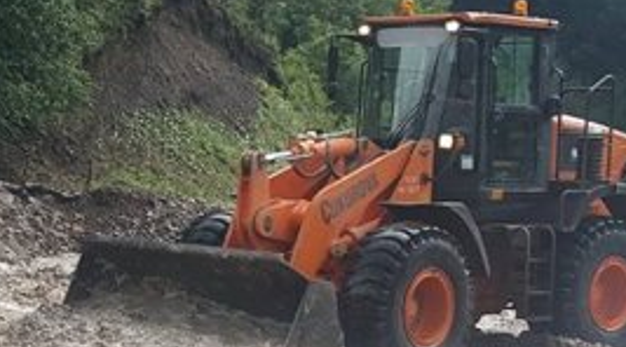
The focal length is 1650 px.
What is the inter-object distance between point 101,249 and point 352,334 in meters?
2.12

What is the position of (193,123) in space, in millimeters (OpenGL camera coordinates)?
(-2373, 1002, -32705)

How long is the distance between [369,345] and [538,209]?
116 inches

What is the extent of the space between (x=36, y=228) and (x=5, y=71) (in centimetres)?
389

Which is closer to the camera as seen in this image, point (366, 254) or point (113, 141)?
point (366, 254)

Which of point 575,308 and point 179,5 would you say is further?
point 179,5

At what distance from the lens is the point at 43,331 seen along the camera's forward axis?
12159mm

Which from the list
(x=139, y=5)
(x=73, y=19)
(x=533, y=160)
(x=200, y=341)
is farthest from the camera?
(x=139, y=5)

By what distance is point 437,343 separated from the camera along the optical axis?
13.1 meters

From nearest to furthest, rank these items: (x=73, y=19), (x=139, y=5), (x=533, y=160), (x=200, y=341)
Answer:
(x=200, y=341)
(x=533, y=160)
(x=73, y=19)
(x=139, y=5)

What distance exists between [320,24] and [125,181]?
1554 cm

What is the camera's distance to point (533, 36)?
14237 millimetres

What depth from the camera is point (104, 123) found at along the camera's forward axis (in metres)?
30.8

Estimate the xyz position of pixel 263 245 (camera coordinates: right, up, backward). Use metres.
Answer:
(-0.39, -0.57, -13.07)

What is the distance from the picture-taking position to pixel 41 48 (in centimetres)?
2589

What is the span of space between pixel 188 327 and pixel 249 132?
22159mm

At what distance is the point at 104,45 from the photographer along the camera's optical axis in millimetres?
31862

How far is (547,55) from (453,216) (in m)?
1.82

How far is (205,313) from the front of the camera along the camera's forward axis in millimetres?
12331

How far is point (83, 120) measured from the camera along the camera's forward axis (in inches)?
1183

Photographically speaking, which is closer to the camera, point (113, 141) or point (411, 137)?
point (411, 137)

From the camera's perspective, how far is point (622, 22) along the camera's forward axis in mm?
71358

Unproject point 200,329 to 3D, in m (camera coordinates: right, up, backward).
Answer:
(-0.84, -1.16, -12.21)
